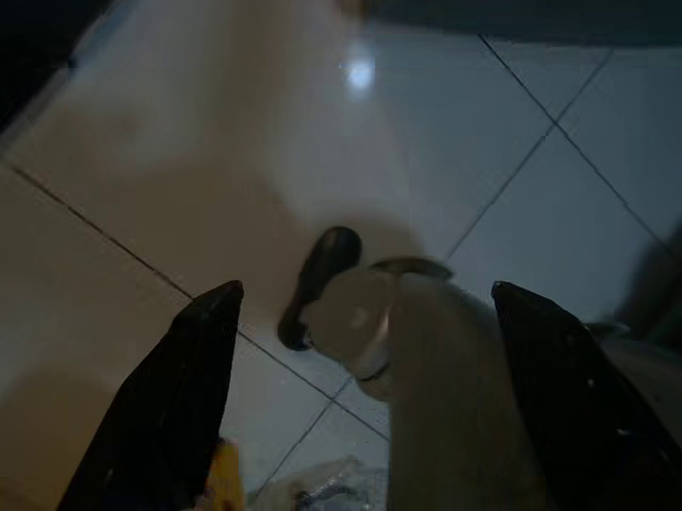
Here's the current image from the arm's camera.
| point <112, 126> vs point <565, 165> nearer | Point <112, 126>. |
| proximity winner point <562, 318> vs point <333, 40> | Point <562, 318>. |
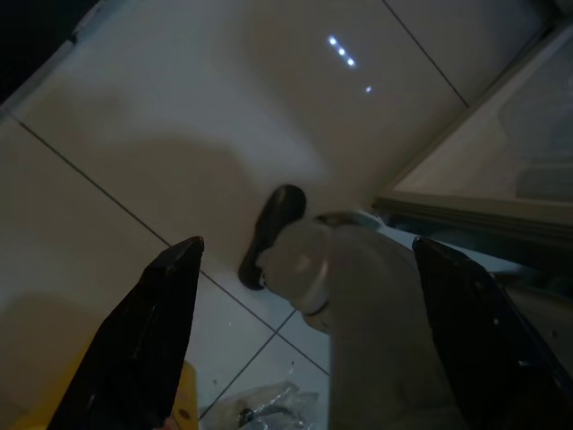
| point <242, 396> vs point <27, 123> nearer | Point <27, 123>. |
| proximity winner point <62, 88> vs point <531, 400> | Point <531, 400>. |
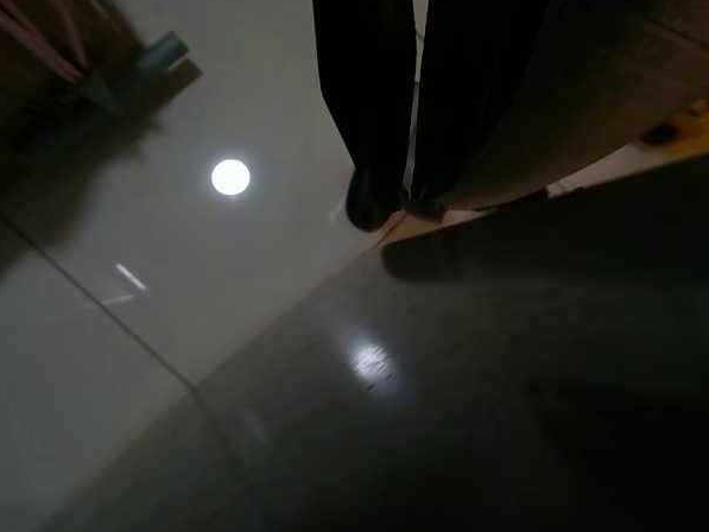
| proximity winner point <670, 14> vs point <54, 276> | Point <670, 14>. |
